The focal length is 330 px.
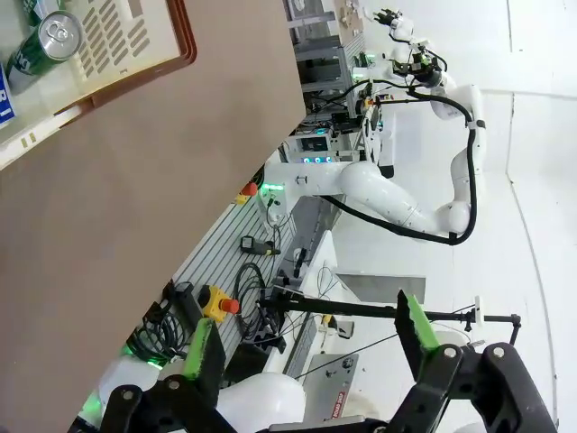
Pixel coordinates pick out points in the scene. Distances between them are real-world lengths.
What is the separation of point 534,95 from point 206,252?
4248 mm

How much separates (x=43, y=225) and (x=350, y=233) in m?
3.698

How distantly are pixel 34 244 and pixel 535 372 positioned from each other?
10.142 feet

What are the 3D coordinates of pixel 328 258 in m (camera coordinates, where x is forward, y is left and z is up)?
(1.479, -0.179, -0.163)

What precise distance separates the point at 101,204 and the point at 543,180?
15.894 feet

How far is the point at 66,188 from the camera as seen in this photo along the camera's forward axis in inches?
14.18

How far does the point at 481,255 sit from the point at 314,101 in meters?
2.313

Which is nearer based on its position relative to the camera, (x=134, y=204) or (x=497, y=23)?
(x=134, y=204)

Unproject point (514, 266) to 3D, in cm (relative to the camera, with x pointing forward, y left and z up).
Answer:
(278.1, -230.2, -44.9)

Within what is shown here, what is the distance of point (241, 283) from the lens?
103.4 cm

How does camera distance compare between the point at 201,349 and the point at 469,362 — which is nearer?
the point at 469,362

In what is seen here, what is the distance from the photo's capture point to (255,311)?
1.124 metres

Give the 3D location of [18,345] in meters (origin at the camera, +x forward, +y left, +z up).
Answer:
(0.286, 0.337, -0.152)

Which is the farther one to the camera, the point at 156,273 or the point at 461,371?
the point at 156,273

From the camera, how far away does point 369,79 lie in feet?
7.575

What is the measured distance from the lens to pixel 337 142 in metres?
3.089

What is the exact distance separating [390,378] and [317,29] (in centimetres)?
350.8

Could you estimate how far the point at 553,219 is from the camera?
9.786 ft

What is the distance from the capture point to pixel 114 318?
0.439 metres

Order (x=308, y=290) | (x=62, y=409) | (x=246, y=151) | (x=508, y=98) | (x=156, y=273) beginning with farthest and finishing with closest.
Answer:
(x=508, y=98), (x=308, y=290), (x=246, y=151), (x=156, y=273), (x=62, y=409)

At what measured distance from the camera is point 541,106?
120.40 inches

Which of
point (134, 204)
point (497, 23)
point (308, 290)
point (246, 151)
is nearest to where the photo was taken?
point (134, 204)

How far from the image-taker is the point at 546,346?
6.704ft
